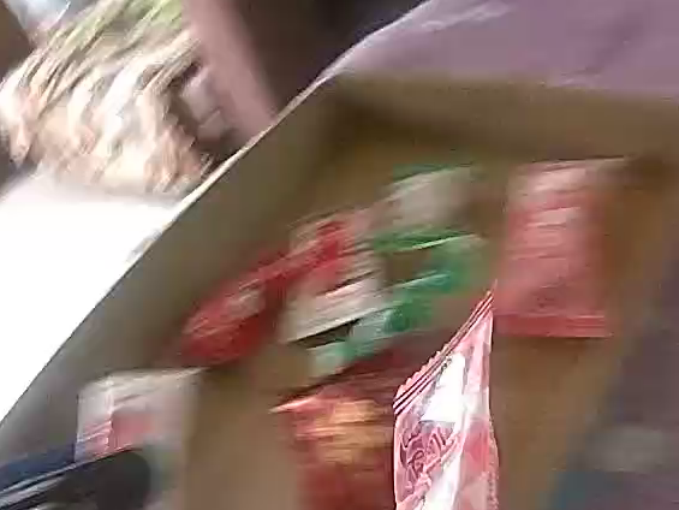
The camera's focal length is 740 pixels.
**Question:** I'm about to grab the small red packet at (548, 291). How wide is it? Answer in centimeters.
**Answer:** 3.6

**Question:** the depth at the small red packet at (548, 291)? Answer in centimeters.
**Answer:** 25.3

